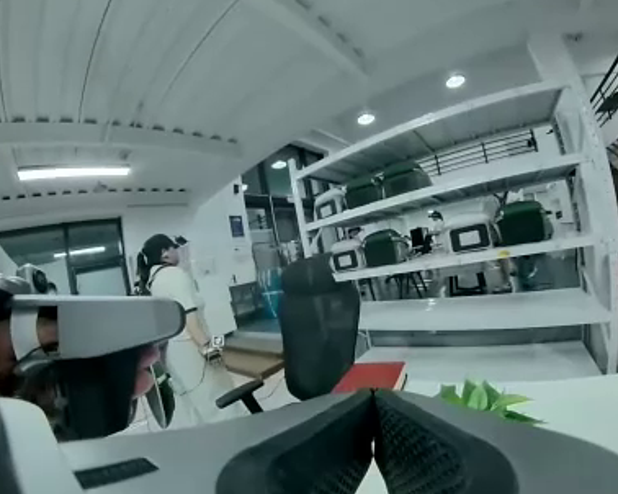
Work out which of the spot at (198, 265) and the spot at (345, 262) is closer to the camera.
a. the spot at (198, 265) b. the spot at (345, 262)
b
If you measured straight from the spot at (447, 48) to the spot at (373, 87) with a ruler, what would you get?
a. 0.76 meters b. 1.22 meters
a
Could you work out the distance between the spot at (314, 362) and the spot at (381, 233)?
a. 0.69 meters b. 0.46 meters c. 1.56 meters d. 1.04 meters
d
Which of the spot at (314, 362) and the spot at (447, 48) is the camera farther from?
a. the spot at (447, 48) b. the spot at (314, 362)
a
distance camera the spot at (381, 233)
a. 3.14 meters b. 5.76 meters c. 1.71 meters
c
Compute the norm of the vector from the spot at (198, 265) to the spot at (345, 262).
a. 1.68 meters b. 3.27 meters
b
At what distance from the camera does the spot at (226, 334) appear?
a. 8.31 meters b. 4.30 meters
b
